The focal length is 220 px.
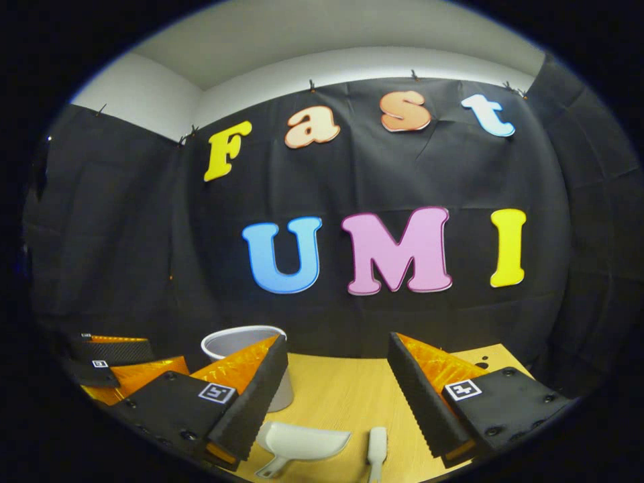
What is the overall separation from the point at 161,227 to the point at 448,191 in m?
1.073

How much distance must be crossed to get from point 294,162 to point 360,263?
378mm

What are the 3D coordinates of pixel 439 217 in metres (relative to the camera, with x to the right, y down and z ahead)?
(0.276, -0.066, 0.453)

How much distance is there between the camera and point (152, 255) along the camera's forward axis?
75.4cm

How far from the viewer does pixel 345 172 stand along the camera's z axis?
53.3 cm

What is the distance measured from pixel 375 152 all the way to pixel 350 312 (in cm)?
47.5

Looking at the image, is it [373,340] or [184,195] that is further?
[184,195]

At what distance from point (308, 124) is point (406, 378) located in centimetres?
70.3

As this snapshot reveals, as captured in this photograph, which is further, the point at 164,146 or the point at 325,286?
the point at 164,146

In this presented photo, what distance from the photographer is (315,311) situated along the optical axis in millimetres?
552

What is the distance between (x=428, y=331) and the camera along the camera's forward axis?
1.479ft

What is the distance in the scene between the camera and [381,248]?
0.497 m

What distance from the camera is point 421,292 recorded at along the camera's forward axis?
0.464m

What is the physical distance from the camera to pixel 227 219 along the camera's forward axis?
0.653m

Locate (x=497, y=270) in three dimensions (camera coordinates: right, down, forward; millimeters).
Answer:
(434, 77, 397)

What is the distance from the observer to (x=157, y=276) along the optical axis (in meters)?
0.743

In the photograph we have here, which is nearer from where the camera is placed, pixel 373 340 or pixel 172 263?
pixel 373 340
